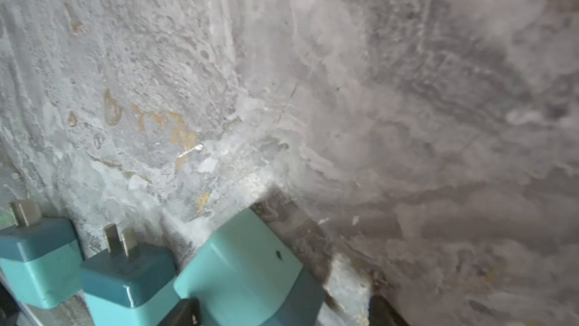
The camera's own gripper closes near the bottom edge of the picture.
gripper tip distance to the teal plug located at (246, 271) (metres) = 0.027
